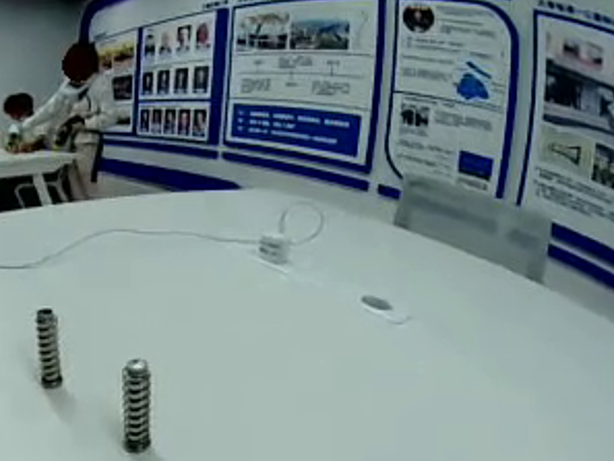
Prompt: How far is the point at (x=348, y=166) from me, looking through this camera?
Response: 2.527 metres.

Prompt: How far is the point at (x=280, y=294) from me, looking through this camera?
Response: 0.505 metres.

Prompt: How far is the point at (x=213, y=48) from me, looking through this camera?
Response: 3.085 metres.

Prompt: How far is the point at (x=404, y=292) from me, looking through this camera?
Response: 0.614 metres.

Prompt: How far is the point at (x=32, y=459) from me, looking through this camera?
Response: 0.182 metres.

Prompt: How far is the point at (x=356, y=387) from me, looking through this camera?
Response: 0.339 metres.

